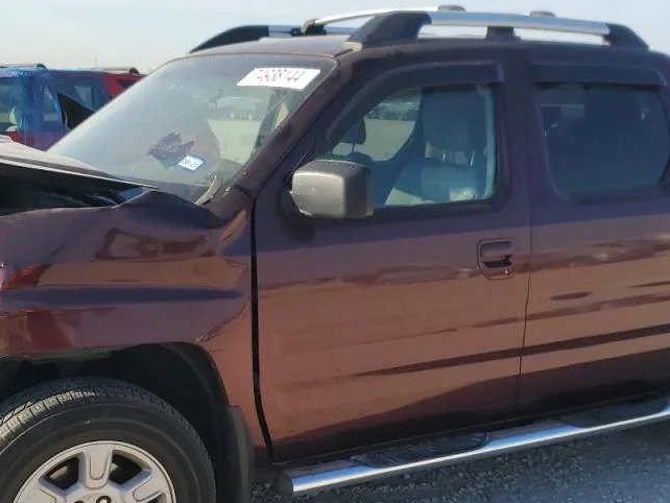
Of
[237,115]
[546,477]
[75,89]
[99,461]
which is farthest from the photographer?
[75,89]

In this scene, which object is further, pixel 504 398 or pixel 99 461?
pixel 504 398

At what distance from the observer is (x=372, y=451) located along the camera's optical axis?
13.4 ft

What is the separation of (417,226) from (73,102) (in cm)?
277

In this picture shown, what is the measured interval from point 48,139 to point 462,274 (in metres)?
7.08

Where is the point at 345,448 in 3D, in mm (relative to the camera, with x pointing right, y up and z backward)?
(41, -735, -4057)

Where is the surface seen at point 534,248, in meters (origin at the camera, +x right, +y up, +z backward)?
(0.79, 0.01, -4.34)

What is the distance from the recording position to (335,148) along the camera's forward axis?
401 cm

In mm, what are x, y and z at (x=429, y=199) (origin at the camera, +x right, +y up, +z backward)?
(357, 193, -4164)

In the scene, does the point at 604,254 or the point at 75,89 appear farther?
the point at 75,89

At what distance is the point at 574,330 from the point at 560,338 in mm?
80

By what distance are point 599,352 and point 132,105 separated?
7.40 feet

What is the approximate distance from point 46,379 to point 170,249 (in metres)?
0.63

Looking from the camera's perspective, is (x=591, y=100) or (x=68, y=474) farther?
(x=591, y=100)

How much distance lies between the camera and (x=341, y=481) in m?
3.82

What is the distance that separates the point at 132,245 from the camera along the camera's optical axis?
11.4 feet

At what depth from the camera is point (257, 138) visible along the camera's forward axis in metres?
3.98

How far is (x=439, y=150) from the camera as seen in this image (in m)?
4.28

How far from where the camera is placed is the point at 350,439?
4060 mm

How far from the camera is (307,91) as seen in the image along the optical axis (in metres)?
4.04

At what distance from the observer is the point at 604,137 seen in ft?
15.6

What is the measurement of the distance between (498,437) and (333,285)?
104 centimetres

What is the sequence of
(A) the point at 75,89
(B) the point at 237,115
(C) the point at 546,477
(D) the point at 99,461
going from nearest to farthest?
1. (D) the point at 99,461
2. (B) the point at 237,115
3. (C) the point at 546,477
4. (A) the point at 75,89
